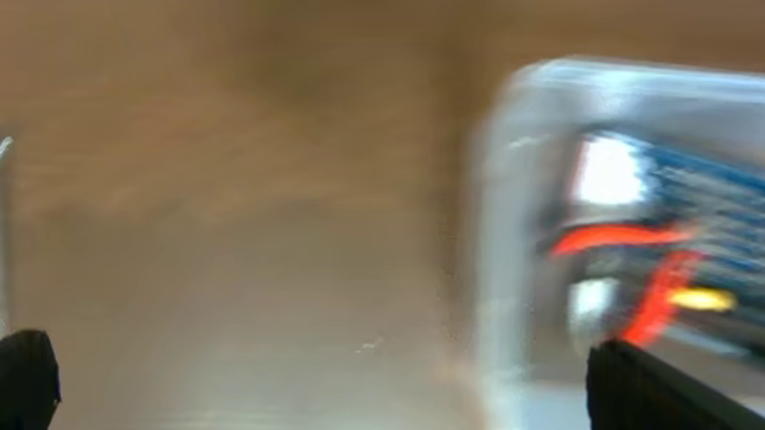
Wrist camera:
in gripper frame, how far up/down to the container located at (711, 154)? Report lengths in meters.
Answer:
0.07 down
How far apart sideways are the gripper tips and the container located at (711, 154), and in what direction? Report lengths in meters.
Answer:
0.25 right
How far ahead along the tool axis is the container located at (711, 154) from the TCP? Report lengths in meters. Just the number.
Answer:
0.25
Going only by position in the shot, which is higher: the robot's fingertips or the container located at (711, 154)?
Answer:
the container located at (711, 154)
